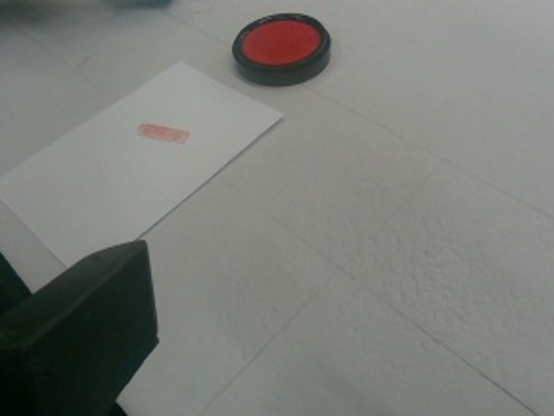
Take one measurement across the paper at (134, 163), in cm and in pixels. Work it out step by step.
Actual span ≈ 14.7 cm
Opposite edges: (32, 231), (238, 94)
Apparent span = √((238 − 32)² + (231 − 94)²) = 247 px
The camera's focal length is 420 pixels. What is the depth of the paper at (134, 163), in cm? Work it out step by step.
Distance = focal length × actual span / apparent span = 420 × 14.7 / 247 = 25.0 cm
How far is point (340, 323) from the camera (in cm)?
18.7
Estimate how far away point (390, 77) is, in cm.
28.2
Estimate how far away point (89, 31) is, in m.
0.334
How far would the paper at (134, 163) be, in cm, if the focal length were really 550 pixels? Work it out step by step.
Distance = focal length × actual span / apparent span = 550 × 14.7 / 247 = 32.7 cm
